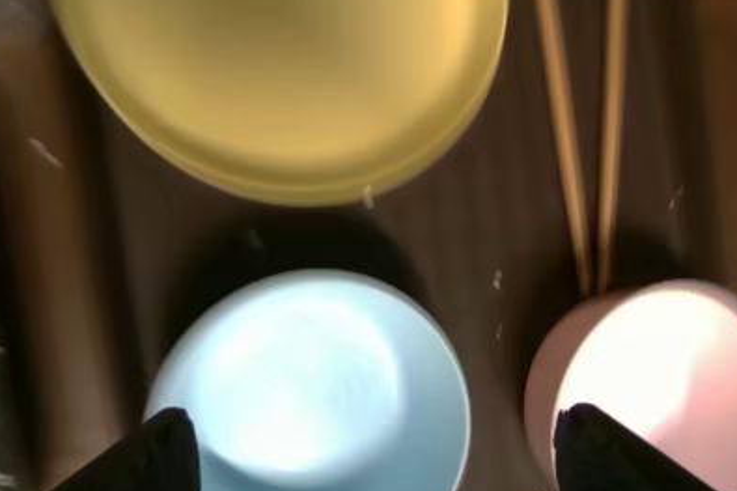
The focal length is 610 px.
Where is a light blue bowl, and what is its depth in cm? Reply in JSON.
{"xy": [312, 374], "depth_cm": 26.1}
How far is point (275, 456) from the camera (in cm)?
25.9
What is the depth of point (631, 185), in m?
0.314
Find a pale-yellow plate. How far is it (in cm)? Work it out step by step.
Location: (282, 14)
Opposite edges: (71, 45), (500, 45)
Apparent span = 500 - 71 = 429 px
Physical span ≈ 17.8 cm
Depth = focal length · physical span / apparent span = 610 · 17.8 / 429 = 25.3 cm
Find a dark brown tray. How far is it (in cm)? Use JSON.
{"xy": [461, 238], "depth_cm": 28.9}
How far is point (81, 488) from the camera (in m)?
0.066
